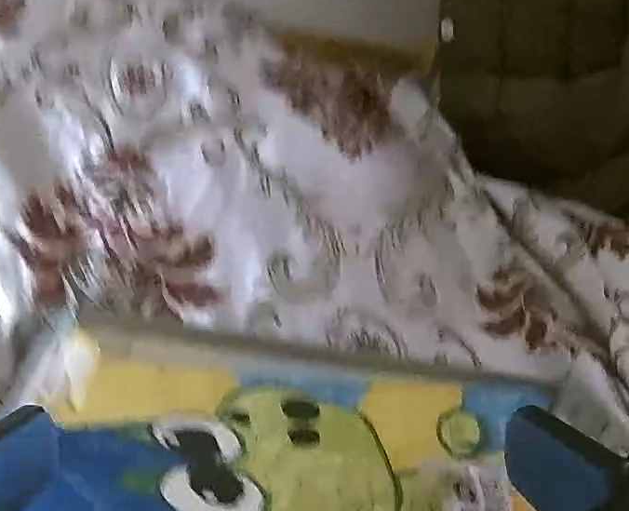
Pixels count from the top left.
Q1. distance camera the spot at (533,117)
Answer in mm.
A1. 743

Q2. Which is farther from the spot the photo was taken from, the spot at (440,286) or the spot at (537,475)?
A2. spot at (440,286)

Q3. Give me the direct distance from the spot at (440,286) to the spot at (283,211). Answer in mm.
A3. 148

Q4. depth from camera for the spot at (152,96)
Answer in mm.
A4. 568

